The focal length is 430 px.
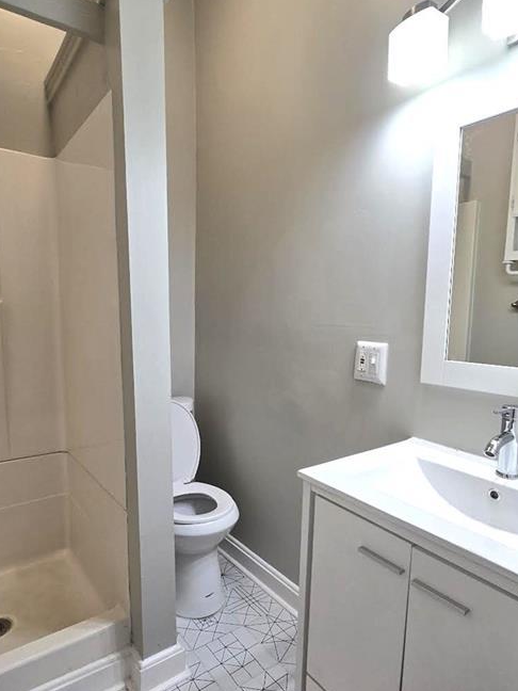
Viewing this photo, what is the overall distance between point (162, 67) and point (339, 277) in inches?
32.0

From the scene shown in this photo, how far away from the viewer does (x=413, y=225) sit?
126cm

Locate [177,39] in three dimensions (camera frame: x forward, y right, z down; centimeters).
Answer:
(218, -40, -149)

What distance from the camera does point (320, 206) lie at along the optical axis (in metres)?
1.56

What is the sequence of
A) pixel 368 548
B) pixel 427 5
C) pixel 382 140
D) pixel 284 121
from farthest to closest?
pixel 284 121
pixel 382 140
pixel 427 5
pixel 368 548

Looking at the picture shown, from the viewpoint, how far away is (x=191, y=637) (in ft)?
5.20

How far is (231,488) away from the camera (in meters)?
2.08

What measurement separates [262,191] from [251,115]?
0.34m

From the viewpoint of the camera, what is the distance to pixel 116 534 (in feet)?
4.74

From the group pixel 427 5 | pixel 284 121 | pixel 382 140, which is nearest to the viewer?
pixel 427 5

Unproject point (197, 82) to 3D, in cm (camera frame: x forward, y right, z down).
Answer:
(222, -31, -131)

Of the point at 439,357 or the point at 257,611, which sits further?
the point at 257,611

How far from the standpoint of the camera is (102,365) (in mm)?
1486

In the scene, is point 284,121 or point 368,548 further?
point 284,121

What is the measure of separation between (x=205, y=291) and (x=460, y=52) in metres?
1.44

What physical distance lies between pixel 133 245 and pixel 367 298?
74 cm

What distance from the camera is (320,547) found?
3.25 ft

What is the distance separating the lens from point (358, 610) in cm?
89

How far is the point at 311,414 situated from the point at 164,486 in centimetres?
61

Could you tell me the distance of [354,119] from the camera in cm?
142

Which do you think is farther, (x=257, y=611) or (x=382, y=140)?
(x=257, y=611)

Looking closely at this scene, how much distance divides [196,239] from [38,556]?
1719 millimetres

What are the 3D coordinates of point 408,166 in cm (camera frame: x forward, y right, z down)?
(126, 43, -51)
